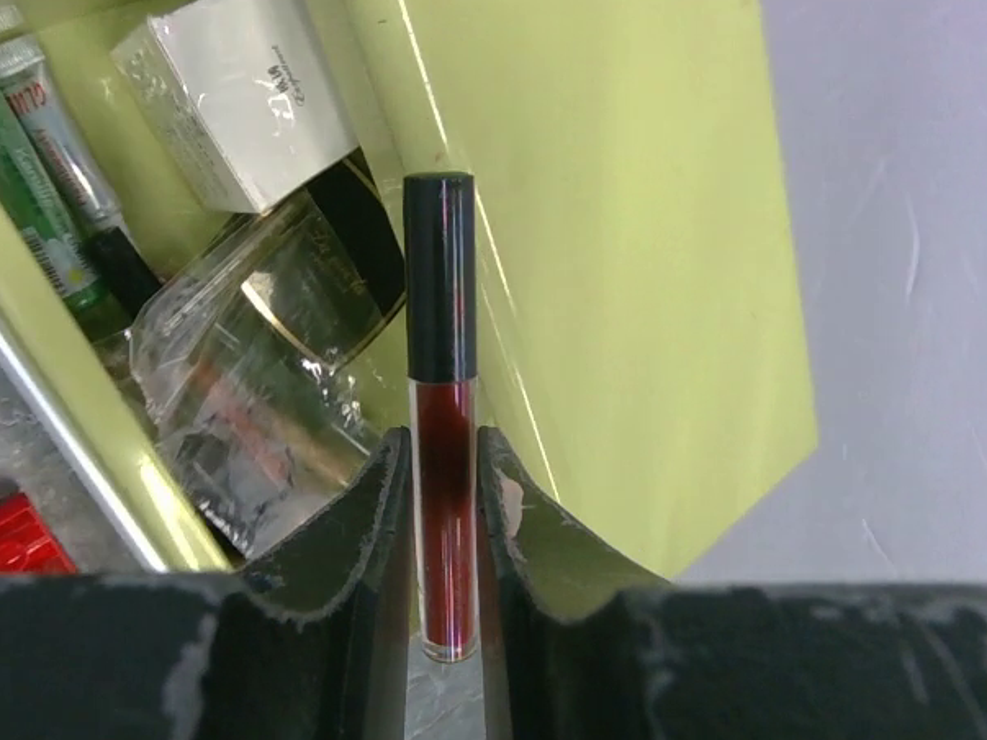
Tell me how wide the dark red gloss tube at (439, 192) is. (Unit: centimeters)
approx. 1.2 centimeters
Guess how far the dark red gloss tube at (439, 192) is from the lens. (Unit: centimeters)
approx. 12.7 centimeters
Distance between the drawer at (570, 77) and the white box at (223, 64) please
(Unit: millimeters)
approx. 97 millimeters
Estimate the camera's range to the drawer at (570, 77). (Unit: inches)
approx. 7.9 inches
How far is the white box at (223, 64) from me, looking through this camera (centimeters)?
approx. 19.6 centimeters
